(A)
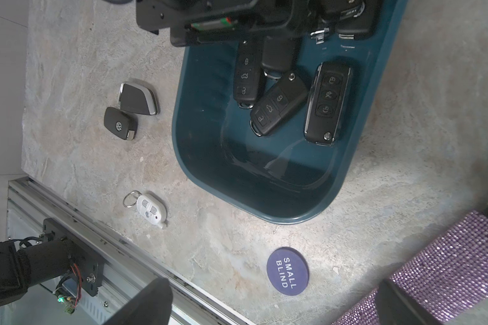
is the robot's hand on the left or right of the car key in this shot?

Left

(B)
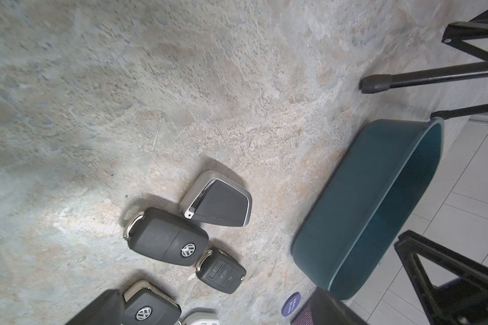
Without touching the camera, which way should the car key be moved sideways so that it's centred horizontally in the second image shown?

Right

